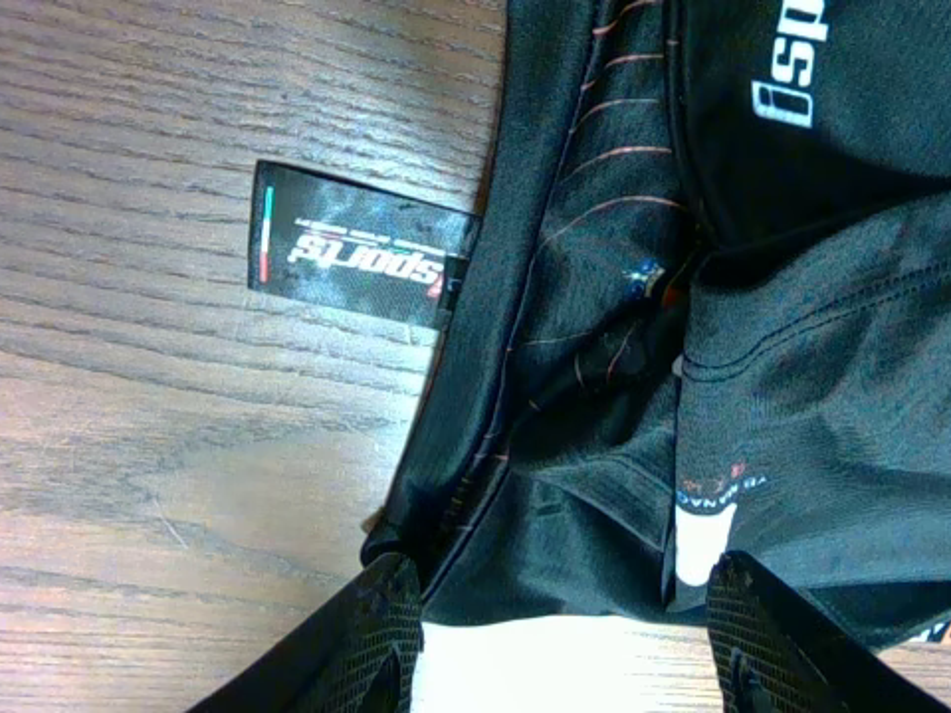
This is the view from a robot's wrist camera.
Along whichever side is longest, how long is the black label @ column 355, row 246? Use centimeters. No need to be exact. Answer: 5
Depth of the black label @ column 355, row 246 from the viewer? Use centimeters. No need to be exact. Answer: 14
